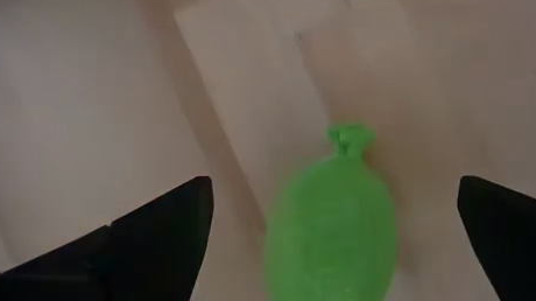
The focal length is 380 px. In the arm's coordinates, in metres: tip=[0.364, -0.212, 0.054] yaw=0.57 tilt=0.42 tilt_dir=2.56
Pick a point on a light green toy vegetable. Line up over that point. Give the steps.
Light green toy vegetable: at (330, 239)
Spot straight below the gripper: (347, 185)
Gap right in the image ≈ -0.005 m
Gap up in the image ≈ -0.019 m
Image right, in the arm's axes = (cos(yaw), sin(yaw)) = (cos(0.57), sin(0.57)) = (0.842, 0.540)
Image up, in the arm's axes = (-sin(yaw), cos(yaw)) = (-0.540, 0.842)
Move = gap right × image right + gap up × image up = -0.005 × (0.842, 0.540) + (-0.019) × (-0.540, 0.842) = (0.006, -0.019) m
Target = tip + move = (0.364, -0.212) + (0.006, -0.019) = (0.370, -0.231) m
Length of the move = √(0.006² + (-0.019)²) = 0.01992 m
Lined up to begin with (within 0.02 m)? 0.01992 < 0.02, so yes
